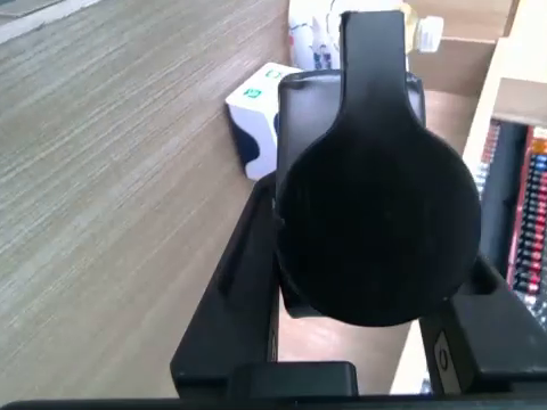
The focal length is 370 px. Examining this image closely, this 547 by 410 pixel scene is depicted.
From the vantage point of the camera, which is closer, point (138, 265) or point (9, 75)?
point (9, 75)

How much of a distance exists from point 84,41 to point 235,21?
0.519ft

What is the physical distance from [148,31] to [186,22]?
1.60 inches

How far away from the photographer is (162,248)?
363 mm

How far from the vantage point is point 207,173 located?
1.283 feet

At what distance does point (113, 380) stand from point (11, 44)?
28.5 centimetres

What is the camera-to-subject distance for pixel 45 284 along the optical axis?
0.269 m

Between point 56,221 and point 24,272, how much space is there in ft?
0.122

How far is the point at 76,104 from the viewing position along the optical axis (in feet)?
0.828

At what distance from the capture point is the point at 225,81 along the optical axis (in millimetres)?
373

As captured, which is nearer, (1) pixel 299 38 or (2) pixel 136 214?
(2) pixel 136 214

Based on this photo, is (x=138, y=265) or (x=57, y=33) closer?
(x=57, y=33)

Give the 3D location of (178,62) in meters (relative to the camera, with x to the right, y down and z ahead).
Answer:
(-0.078, -0.119, 0.315)

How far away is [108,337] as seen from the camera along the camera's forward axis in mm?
334

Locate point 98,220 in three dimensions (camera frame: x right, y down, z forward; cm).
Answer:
(-13.1, 1.1, 29.2)

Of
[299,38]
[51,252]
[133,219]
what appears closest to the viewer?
[51,252]

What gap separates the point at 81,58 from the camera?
24.6 cm

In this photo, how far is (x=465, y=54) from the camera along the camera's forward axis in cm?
85.5

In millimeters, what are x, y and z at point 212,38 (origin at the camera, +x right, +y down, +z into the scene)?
(-54, -151, 340)

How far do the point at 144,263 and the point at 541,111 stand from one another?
989 mm

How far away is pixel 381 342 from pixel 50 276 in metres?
0.361

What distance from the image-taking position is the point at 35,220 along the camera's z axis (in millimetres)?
251

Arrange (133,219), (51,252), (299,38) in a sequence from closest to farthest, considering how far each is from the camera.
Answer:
(51,252) < (133,219) < (299,38)
